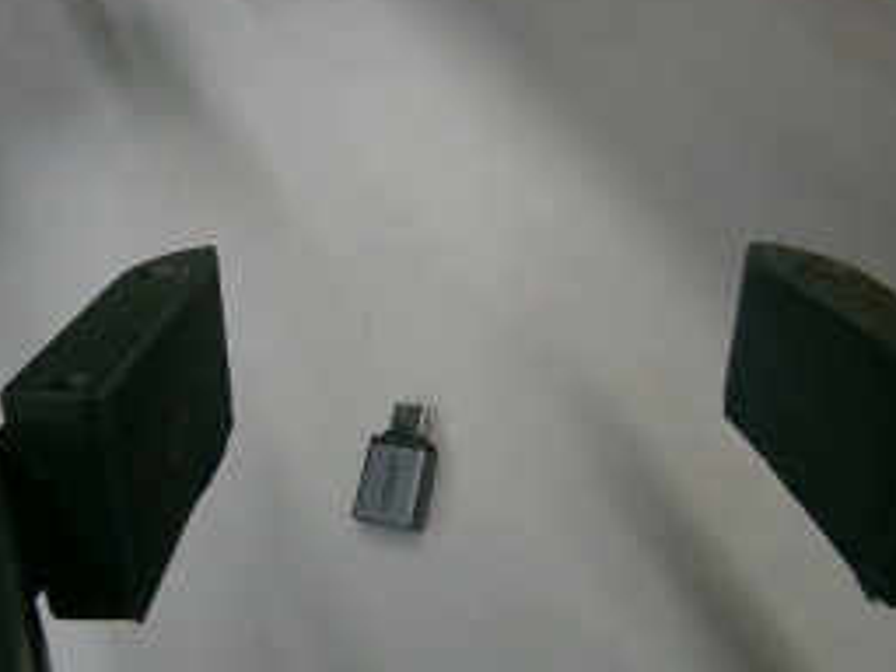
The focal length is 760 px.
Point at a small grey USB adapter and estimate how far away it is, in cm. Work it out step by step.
Position in the image: (393, 495)
Endpoints: (387, 523), (411, 406)
Size in the image = √((411 - 387)² + (523 - 406)²) = 119 px
True size ≈ 2.5 cm
Depth = focal length × true size / size in the image = 760 × 2.5 / 119 = 16.0 cm
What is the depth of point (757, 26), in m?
0.189
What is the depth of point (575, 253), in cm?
17.6
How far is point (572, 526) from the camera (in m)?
0.150
